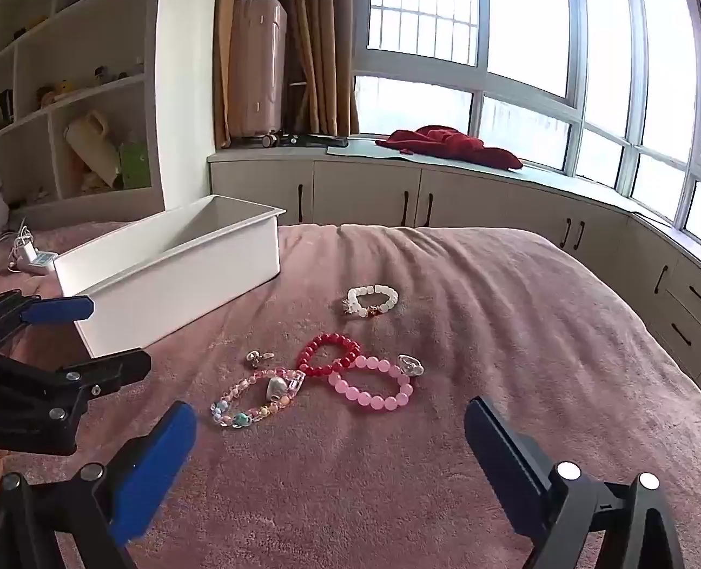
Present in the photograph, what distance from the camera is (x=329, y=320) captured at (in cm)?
38.7

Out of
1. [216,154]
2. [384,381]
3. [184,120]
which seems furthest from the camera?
[216,154]

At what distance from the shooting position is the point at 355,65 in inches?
53.02

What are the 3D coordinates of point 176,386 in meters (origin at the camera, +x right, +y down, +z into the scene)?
(-0.165, 0.095, 0.274)

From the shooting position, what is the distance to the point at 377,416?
266mm

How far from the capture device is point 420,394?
11.29 inches

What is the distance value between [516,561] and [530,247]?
0.53m

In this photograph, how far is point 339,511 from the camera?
18.4 cm

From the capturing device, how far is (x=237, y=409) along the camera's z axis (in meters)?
0.26

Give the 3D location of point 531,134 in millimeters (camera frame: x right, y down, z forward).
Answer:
(1043, -867, 1562)

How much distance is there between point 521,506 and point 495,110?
1.90 metres

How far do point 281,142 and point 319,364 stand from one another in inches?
42.51

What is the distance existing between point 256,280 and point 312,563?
0.36 m

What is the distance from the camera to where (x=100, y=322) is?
0.26m

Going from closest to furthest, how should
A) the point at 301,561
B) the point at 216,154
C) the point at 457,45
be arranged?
the point at 301,561 < the point at 216,154 < the point at 457,45

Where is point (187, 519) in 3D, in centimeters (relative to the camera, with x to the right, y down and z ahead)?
(-10.8, 15.7, 16.2)

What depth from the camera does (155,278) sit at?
1.010 ft

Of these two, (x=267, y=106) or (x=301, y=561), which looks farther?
(x=267, y=106)

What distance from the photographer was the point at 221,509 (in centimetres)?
17.4

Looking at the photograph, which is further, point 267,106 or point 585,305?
point 267,106

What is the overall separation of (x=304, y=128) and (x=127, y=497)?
143.5cm

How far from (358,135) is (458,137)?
0.54 meters
